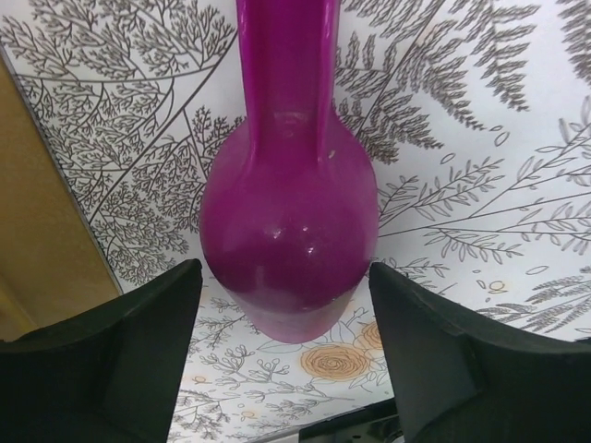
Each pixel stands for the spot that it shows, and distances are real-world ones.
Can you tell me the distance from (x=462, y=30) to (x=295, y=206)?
0.065 meters

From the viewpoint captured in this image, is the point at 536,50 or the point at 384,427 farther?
the point at 384,427

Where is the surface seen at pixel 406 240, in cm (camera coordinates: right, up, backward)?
(4.8, -0.6, -14.5)

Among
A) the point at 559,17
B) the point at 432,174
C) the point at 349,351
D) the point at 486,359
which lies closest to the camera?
the point at 486,359

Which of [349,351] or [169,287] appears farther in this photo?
[349,351]

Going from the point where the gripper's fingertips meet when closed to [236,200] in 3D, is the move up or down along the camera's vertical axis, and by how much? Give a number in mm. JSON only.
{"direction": "up", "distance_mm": 25}

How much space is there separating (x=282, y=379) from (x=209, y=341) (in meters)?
0.057

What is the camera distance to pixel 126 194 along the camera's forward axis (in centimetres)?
14.1

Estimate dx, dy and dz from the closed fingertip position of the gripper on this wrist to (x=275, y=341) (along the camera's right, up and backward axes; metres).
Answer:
(-0.006, -0.047, -0.050)

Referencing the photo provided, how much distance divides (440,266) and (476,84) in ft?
0.250

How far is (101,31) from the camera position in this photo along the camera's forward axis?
10.3 cm

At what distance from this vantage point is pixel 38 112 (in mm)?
121

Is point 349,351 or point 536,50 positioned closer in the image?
point 536,50

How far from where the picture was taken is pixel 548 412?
0.053 m

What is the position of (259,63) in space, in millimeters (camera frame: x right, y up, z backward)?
(-7, 41, -92)

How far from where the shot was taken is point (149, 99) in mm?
115

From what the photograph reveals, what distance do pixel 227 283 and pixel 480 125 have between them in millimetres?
97

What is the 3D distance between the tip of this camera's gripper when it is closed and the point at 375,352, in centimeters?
8.7

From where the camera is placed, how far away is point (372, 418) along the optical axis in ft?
0.820

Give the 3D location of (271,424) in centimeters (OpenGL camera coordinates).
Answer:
(-1.3, -15.1, -27.3)

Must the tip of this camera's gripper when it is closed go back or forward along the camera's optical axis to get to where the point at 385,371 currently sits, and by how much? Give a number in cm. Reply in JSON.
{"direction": "forward", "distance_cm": 6.2}

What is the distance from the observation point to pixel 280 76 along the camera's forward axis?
94 mm

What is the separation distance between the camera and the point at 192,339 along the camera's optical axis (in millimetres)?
204

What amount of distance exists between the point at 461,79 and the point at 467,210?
0.050 metres

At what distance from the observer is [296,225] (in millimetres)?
106

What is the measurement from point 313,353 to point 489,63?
16.3cm

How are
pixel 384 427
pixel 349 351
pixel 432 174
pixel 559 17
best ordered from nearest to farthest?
1. pixel 559 17
2. pixel 432 174
3. pixel 349 351
4. pixel 384 427
